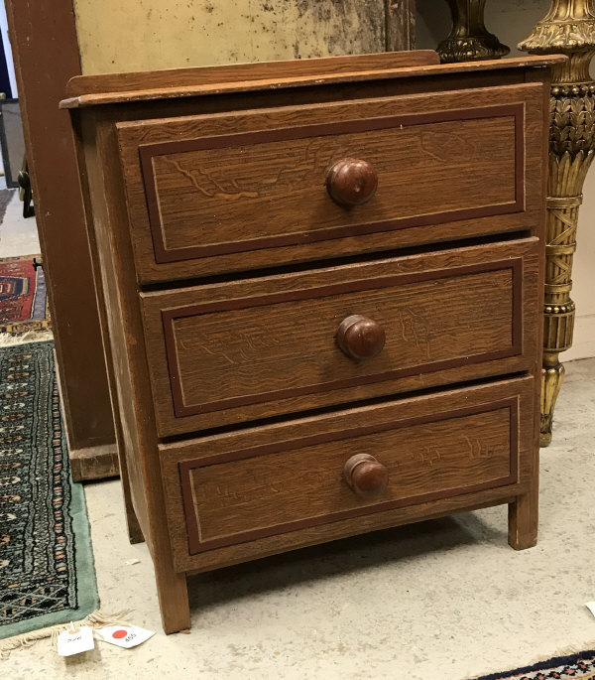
If I'm looking through this camera, how far away is the bottom drawer located at (339, 479)?
1.56 m
What is the true 3D distance from the middle drawer located at (340, 334) to the drawer front panel located at (294, 166)?
0.22 m
I'm checking: the white paper price tag located at (124, 635) further than 1 m from the camera?
yep
At what distance from the camera does the chest of drawers located at (316, 298) appear?
1.48 m
Check which of the spot at (33, 527) and the drawer front panel located at (294, 166) is farther from the camera.
the spot at (33, 527)
